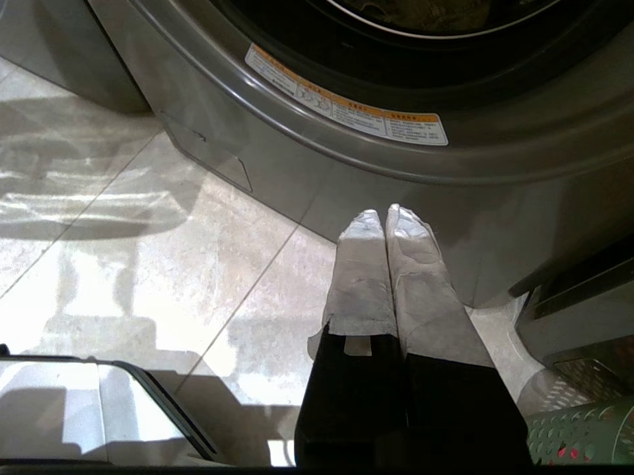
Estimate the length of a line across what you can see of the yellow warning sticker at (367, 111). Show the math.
True span ≈ 24.2 cm
Edge pixels: (247, 65), (448, 142)
Span in the image = sqrt((448 - 247)^2 + (142 - 65)^2) = 215 px
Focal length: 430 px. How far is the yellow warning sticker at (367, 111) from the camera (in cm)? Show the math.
Depth = focal length * true span / span in the image = 430 * 24.2 / 215 = 48.4 cm
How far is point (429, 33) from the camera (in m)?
0.452
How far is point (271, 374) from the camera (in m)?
0.679
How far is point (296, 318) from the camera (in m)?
0.714
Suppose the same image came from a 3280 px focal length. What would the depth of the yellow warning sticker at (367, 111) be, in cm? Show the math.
Depth = focal length * true span / span in the image = 3280 * 24.2 / 215 = 369.2 cm
